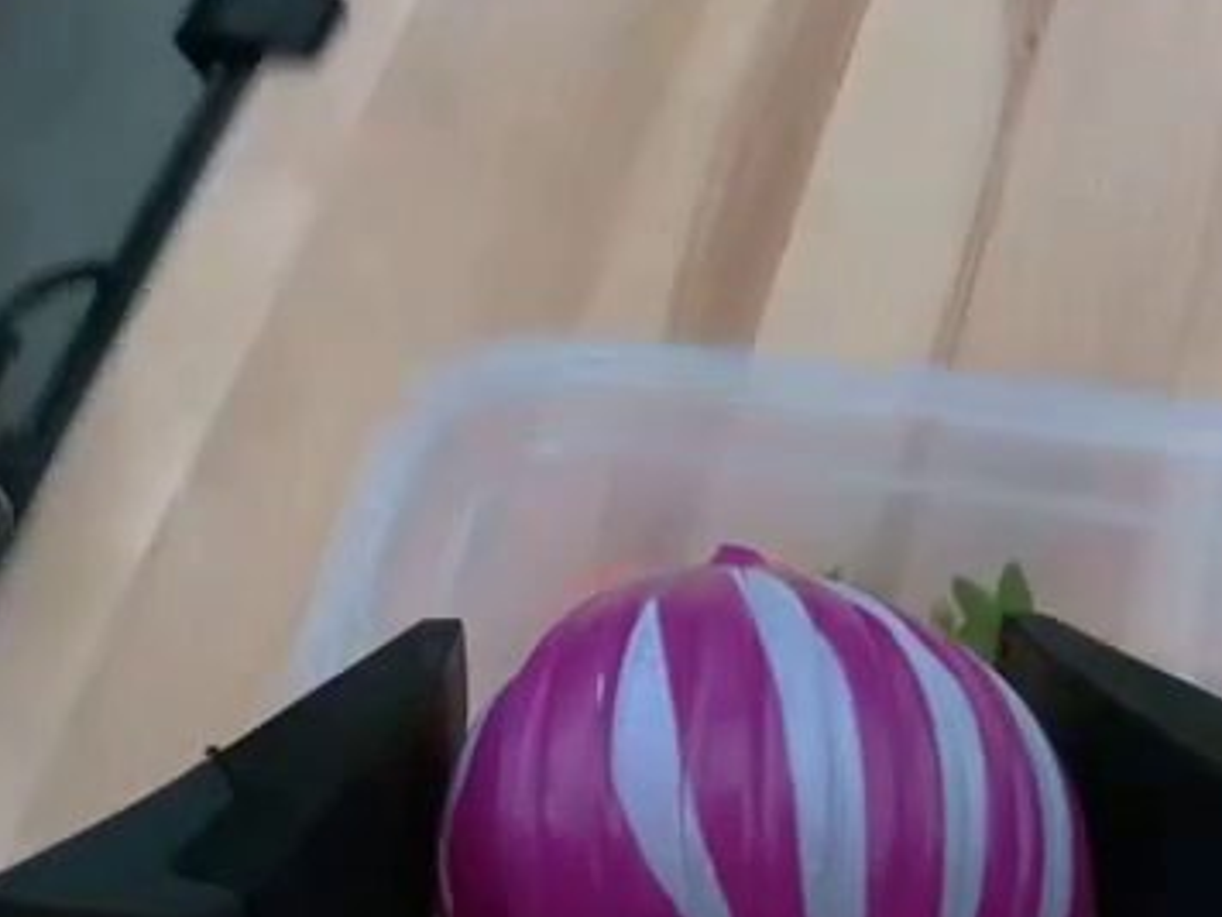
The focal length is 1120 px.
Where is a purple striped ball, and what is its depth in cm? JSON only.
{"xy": [767, 867], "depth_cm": 6.9}
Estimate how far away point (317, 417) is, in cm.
29.7
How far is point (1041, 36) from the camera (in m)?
0.285
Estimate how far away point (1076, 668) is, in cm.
9.1
